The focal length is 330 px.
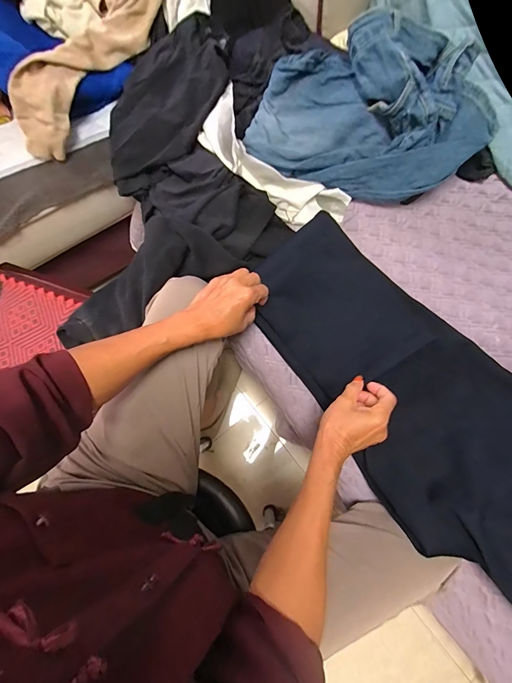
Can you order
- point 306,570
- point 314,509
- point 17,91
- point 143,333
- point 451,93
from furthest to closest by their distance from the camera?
point 17,91, point 451,93, point 143,333, point 314,509, point 306,570

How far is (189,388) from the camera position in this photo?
0.508 m

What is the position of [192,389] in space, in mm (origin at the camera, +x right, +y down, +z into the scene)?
(-100, 76, 515)

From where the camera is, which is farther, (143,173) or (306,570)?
(143,173)

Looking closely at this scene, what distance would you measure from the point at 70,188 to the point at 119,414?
1.532 ft

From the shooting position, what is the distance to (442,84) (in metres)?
0.467

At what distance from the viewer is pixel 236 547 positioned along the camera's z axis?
1.692 feet

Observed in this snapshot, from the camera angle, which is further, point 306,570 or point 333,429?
point 333,429

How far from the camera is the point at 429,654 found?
0.774 metres

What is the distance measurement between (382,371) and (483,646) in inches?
17.80

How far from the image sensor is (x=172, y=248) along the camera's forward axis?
0.524 metres

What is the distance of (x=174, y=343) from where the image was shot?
0.426 meters

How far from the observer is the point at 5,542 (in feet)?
0.731

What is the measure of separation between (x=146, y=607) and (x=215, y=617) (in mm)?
75

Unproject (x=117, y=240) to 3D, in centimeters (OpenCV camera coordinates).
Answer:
(-34.6, -25.2, 81.1)

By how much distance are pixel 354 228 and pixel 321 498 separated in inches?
17.27

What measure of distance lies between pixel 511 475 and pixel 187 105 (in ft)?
2.578

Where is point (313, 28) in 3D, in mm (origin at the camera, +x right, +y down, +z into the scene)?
(116, -635, 654)

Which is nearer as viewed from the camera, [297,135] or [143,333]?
[143,333]

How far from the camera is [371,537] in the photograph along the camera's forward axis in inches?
18.60

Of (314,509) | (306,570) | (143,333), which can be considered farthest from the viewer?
(143,333)

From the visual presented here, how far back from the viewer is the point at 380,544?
18.36 inches

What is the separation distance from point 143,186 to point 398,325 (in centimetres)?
54.1
